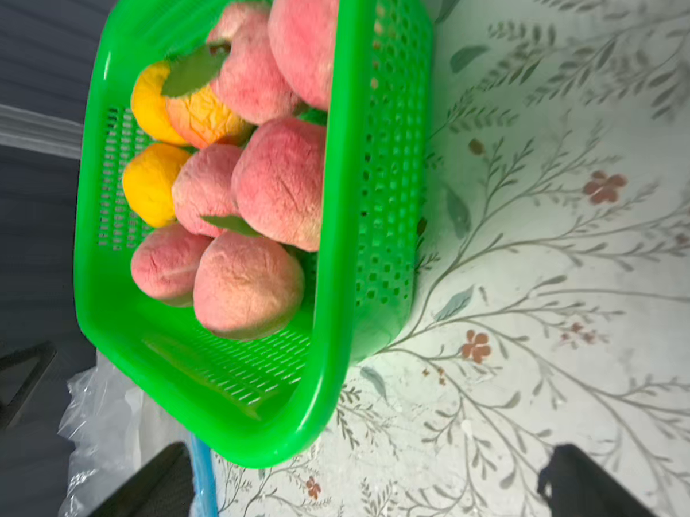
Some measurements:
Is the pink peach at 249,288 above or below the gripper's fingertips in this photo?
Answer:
above
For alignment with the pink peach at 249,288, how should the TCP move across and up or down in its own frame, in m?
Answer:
0.073 left, then 0.030 down
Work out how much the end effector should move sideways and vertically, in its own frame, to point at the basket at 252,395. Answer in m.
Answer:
0.063 left, then 0.062 down
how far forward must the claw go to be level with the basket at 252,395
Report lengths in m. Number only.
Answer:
0.079
